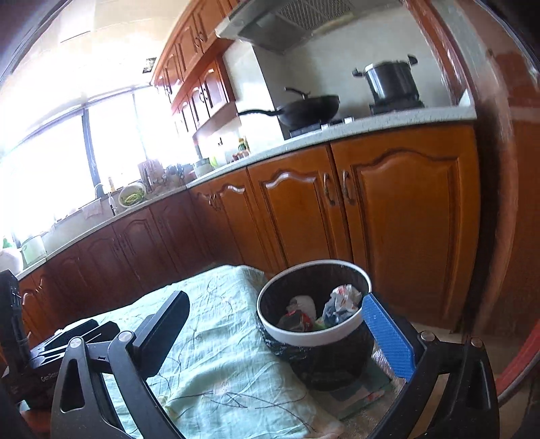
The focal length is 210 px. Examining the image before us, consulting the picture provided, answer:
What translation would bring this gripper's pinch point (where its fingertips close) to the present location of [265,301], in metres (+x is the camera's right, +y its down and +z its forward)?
(-0.018, 0.094, 0.244)

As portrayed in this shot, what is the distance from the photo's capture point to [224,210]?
1.294 m

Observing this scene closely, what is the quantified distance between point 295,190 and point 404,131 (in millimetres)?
469

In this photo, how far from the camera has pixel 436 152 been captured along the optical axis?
37.6 centimetres

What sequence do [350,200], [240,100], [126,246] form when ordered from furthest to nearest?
1. [126,246]
2. [240,100]
3. [350,200]

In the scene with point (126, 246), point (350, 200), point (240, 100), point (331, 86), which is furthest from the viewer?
point (126, 246)

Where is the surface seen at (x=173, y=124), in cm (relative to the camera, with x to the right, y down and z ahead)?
(-121.3, -129.3, 206.1)

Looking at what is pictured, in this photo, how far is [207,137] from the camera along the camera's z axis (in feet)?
6.945

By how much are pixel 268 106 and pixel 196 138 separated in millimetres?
1303

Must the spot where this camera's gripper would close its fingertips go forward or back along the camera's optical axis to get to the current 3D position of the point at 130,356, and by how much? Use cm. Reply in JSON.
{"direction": "back", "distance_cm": 7.5}

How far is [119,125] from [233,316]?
2.561 m

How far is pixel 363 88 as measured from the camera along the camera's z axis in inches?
33.18

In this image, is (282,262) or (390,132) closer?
(390,132)

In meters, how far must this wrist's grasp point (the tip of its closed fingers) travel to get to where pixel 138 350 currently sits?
0.089

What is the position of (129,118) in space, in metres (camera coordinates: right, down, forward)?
(-1.706, -1.335, 1.730)

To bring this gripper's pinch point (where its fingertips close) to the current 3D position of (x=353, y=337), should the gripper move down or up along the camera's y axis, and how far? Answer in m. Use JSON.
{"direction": "down", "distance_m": 0.122}

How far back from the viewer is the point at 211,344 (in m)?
0.321

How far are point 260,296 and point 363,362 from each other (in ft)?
0.772

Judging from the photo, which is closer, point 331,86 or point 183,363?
point 183,363

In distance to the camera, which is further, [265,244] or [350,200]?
[265,244]

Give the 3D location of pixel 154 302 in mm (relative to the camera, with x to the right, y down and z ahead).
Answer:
(-357, 209, 519)

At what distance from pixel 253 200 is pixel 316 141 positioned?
1.622 ft

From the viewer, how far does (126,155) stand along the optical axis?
1.774 meters

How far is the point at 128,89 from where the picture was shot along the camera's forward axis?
5.241 feet

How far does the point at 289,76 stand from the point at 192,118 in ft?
3.457

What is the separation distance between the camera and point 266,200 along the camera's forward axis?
950 millimetres

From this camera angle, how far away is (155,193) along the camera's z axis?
1.762 meters
